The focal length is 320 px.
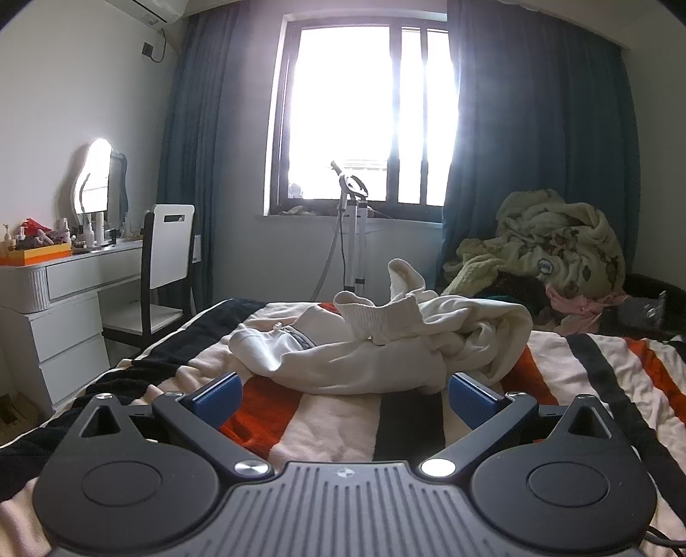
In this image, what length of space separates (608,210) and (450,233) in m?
1.12

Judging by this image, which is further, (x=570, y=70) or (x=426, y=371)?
(x=570, y=70)

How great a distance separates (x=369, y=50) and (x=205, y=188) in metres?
1.42

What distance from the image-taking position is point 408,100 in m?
1.70

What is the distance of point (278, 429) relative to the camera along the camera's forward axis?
0.35 meters

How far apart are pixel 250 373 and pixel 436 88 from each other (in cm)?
198.3

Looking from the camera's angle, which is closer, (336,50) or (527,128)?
(527,128)

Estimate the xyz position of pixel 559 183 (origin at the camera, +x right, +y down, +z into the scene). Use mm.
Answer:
(1242, -680, 1501)

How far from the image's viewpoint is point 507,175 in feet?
5.05

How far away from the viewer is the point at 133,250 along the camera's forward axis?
1165 mm

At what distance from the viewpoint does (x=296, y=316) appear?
2.200ft

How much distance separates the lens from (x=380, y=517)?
0.152 feet

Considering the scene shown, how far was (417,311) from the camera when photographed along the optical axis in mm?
465

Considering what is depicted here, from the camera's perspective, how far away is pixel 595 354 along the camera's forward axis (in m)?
0.56

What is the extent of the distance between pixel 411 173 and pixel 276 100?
1.01 metres

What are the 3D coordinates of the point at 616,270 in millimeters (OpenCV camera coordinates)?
(1283, -131, 1129)

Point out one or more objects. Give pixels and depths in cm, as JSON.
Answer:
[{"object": "striped bed blanket", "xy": [335, 428], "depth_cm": 37.2}]
